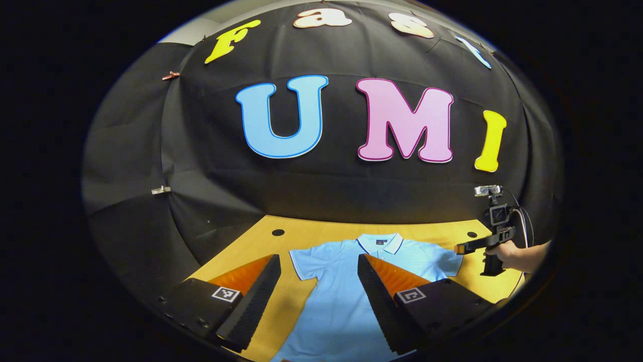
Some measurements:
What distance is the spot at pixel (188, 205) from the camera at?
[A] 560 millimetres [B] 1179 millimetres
[A] 560 millimetres
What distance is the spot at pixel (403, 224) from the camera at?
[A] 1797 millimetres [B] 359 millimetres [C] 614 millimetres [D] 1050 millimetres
[C] 614 millimetres
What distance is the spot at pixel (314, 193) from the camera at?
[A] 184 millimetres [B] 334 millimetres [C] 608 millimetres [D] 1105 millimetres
[C] 608 millimetres
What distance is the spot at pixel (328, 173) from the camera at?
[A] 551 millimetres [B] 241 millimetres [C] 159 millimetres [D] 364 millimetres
[A] 551 millimetres
